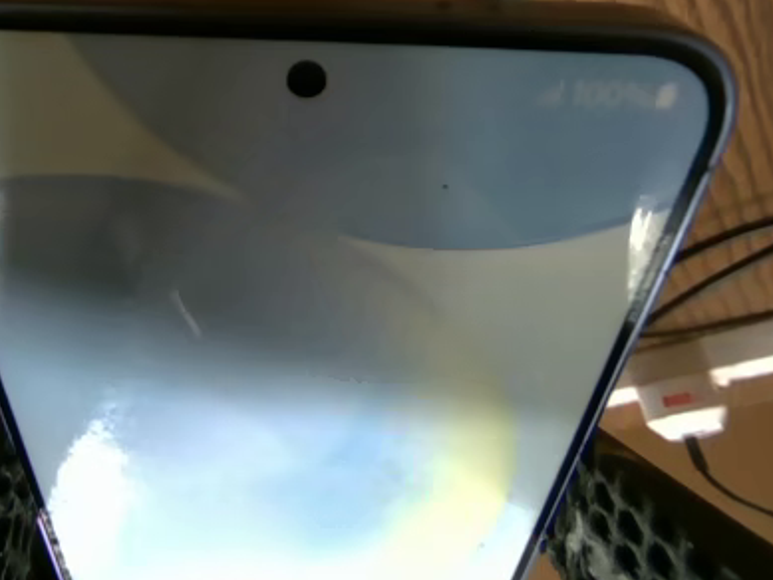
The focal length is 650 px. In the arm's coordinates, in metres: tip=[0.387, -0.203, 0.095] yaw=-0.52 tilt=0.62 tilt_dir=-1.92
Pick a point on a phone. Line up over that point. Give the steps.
Phone: pixel (309, 211)
Going straight down, the gripper lands at: (301, 454)
Gap right in the image ≈ 0.003 m
Gap up in the image ≈ 0.043 m
Image right, in the arm's axes = (cos(yaw), sin(yaw)) = (cos(-0.52), sin(-0.52)) = (0.868, -0.497)
Image up, in the arm's axes = (-sin(yaw), cos(yaw)) = (0.497, 0.868)
Move = gap right × image right + gap up × image up = 0.003 × (0.868, -0.497) + 0.043 × (0.497, 0.868) = (0.024, 0.036) m
Target = tip + move = (0.387, -0.203) + (0.024, 0.036) = (0.411, -0.167) m
Length of the move = √(0.024² + 0.036²) = 0.043 m
Lined up before moving (within 0.02 m)? 0.043 ≥ 0.02, so no
